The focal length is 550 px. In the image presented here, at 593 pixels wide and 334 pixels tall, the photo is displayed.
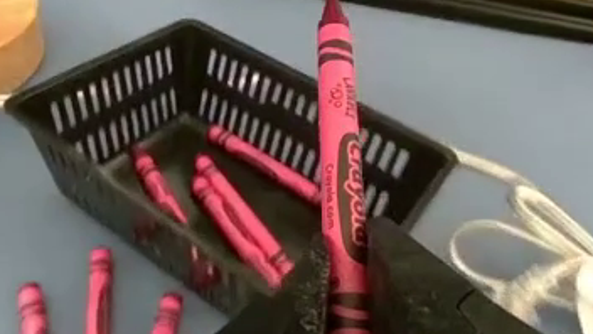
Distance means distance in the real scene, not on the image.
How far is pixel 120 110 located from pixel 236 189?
0.068m

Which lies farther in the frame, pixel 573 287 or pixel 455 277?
pixel 573 287

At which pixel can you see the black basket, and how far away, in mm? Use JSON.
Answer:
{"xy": [120, 115], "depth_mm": 259}

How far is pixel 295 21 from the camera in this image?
0.400 metres

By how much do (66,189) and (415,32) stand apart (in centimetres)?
29.1

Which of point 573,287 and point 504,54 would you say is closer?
point 573,287

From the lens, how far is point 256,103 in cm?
27.2

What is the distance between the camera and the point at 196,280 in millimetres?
211

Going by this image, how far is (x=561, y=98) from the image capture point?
1.279 feet

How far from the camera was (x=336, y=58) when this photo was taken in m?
0.124

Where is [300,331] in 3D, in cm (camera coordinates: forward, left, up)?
(6.4, 0.0, -1.9)

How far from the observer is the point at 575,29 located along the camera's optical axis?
0.468 m

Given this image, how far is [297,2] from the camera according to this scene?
0.423m

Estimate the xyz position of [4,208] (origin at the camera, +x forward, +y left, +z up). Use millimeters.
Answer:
(235, 129, -18)

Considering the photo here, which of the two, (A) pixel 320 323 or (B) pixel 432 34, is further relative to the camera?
(B) pixel 432 34

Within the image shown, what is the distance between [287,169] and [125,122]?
8.3cm

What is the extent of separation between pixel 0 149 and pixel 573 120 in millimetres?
350

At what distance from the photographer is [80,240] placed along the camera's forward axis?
230 mm
